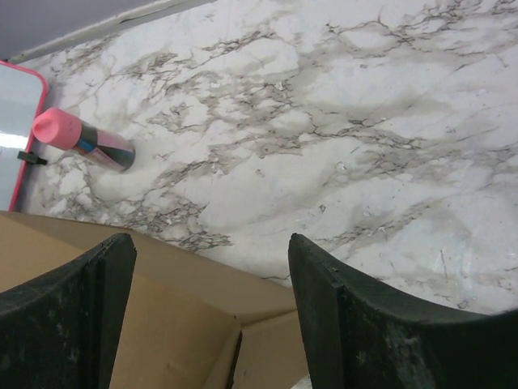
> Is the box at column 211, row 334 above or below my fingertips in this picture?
Below
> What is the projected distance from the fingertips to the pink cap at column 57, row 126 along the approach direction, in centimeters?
Around 21.9 centimeters
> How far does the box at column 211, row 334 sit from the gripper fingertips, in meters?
Around 0.046 meters
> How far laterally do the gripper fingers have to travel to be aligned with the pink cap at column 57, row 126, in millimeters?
Left: 172 millimeters
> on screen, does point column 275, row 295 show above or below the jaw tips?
Below
